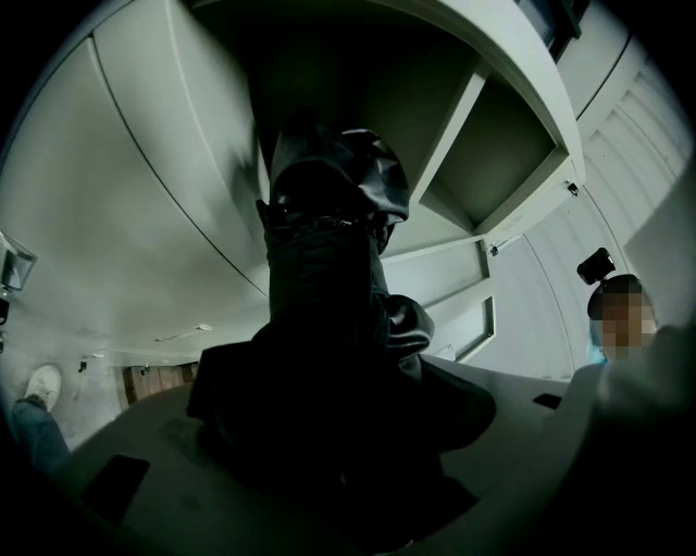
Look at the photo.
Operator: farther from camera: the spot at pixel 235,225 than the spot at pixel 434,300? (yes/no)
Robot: no
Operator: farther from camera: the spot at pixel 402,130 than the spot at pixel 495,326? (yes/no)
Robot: no
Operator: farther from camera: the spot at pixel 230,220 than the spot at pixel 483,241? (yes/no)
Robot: no
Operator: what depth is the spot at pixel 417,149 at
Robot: Depth: 0.165 m.
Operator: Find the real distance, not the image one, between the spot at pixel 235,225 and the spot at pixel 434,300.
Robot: Approximately 0.293 m.
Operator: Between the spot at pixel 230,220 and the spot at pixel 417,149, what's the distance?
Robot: ~0.216 m
